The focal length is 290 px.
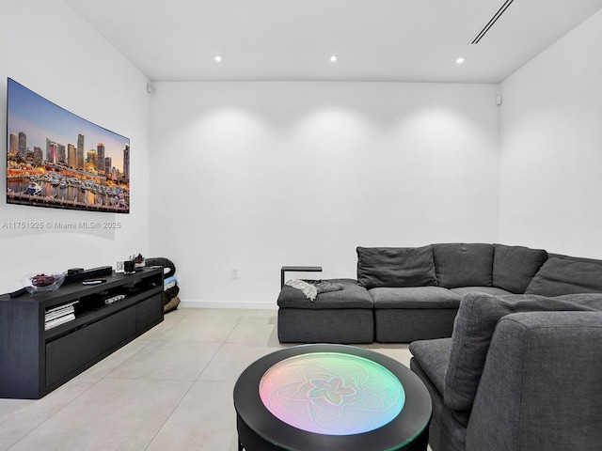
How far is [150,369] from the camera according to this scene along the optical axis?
2.31 metres

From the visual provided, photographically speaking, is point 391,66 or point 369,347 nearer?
point 369,347

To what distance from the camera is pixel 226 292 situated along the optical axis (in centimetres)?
399

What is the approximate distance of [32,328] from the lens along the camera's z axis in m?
1.92

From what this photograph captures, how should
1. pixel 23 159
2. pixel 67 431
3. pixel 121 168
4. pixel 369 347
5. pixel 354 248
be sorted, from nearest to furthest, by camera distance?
pixel 67 431 < pixel 23 159 < pixel 369 347 < pixel 121 168 < pixel 354 248

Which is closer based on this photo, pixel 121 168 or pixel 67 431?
pixel 67 431

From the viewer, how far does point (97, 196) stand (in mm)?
2932

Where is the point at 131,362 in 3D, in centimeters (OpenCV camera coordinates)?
(-142, 114, 244)

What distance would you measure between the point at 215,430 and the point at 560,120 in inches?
162

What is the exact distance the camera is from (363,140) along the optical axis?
13.0ft

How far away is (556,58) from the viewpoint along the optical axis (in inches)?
121

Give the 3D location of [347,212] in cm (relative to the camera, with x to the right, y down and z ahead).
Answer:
(64, -17, 398)

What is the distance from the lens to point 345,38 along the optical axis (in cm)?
305

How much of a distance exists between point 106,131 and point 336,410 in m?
3.42

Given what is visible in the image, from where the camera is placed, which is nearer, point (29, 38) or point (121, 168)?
point (29, 38)

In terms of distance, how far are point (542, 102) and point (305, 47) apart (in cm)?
272

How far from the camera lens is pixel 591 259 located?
240cm

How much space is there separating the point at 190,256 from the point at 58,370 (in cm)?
205

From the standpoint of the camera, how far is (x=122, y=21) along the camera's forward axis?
284 centimetres

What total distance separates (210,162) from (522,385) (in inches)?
154

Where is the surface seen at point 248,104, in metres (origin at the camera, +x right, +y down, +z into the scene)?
(-0.71, -1.66, 3.99)

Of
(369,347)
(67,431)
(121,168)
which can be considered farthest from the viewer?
(121,168)

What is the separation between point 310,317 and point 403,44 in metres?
3.05
